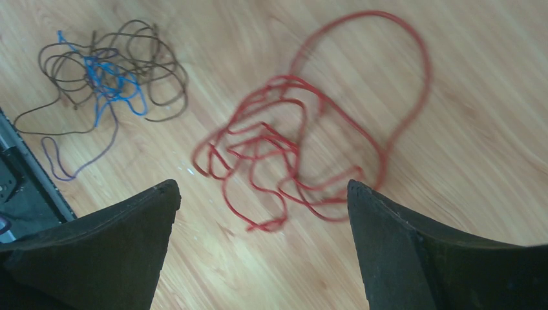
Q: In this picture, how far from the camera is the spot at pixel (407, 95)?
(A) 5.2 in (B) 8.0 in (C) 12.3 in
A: B
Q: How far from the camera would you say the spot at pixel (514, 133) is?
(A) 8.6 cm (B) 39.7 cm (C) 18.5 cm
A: C
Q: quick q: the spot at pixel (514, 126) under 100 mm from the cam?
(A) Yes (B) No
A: B
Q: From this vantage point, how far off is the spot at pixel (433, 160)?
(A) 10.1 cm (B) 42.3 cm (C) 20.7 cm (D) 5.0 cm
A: C
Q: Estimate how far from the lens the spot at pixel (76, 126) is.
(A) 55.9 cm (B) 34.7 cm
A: B
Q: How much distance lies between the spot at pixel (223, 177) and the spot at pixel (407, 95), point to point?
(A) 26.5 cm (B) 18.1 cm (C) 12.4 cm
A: B
